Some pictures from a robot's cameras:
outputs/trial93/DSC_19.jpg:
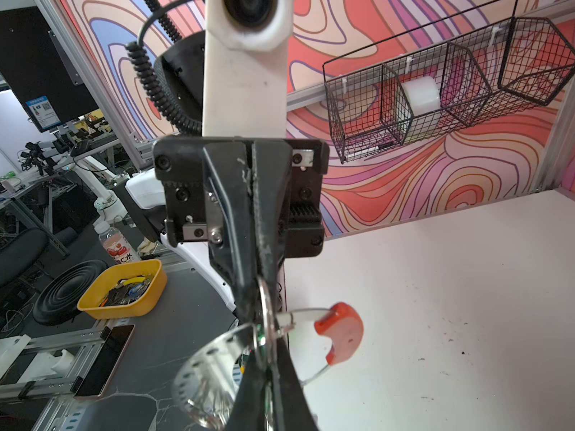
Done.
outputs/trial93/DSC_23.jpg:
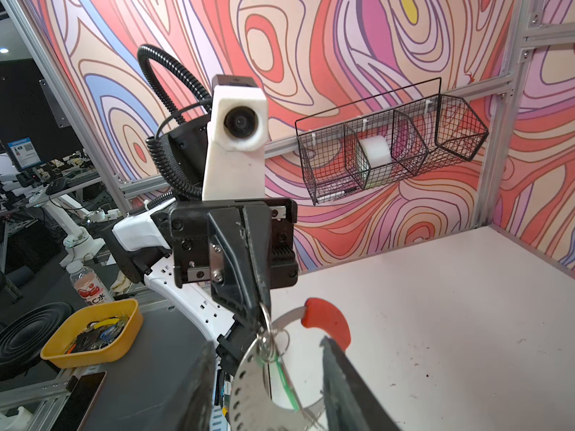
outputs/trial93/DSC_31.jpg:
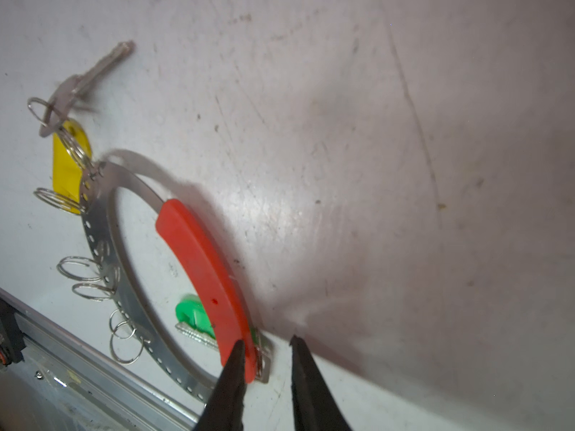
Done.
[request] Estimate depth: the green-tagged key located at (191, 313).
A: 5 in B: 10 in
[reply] A
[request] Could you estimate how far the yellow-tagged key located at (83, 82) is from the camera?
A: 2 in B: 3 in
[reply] B
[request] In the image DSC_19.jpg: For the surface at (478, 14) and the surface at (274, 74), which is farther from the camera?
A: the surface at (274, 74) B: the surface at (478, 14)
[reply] B
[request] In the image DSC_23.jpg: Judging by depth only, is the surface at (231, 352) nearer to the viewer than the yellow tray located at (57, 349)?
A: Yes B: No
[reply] A
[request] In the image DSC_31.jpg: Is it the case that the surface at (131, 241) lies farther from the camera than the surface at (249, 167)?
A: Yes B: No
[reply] A
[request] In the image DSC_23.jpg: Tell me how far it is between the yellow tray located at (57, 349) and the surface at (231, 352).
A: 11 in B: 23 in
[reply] B
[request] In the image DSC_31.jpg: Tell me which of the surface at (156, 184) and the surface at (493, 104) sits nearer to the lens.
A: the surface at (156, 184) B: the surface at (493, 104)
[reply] B
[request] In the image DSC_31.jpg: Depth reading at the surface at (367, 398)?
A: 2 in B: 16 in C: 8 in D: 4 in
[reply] D
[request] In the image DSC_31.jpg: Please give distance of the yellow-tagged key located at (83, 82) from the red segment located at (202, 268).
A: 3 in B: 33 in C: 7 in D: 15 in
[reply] A
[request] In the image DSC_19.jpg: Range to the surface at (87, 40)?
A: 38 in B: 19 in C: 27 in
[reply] B
